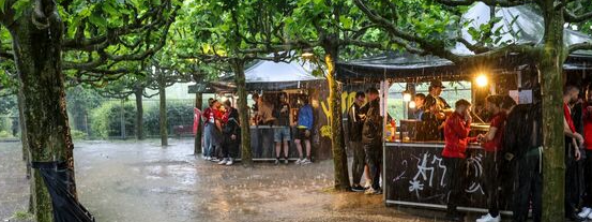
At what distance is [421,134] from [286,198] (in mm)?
2729

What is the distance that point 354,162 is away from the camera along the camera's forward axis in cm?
1209

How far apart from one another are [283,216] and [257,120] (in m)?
10.5

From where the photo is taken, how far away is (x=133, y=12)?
32.2 feet

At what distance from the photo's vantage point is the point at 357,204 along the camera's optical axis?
411 inches

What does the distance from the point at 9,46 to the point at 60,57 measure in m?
7.74

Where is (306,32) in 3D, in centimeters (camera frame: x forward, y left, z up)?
(1344, -23, 166)

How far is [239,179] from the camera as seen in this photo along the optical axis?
575 inches

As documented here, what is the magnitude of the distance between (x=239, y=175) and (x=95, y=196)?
3.94 metres

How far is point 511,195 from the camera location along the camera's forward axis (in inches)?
341

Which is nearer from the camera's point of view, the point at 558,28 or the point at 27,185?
the point at 558,28

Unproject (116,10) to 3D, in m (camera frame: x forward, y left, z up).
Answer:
(7.63, 2.11, 1.18)

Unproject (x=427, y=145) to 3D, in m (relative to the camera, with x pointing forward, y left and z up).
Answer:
(9.51, -2.01, -0.52)

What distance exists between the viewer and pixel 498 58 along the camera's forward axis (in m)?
7.87

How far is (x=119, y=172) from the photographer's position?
55.8 ft

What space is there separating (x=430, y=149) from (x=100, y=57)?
5.87 m

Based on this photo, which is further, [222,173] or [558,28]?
[222,173]

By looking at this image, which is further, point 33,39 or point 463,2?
point 463,2

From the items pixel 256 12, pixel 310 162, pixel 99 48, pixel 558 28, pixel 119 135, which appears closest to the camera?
pixel 558 28

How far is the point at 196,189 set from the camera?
42.7 ft

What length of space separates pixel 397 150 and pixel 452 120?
1449 millimetres

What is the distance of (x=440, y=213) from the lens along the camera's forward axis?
934 centimetres

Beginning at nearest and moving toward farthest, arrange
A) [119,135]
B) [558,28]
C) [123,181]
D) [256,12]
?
[558,28]
[256,12]
[123,181]
[119,135]
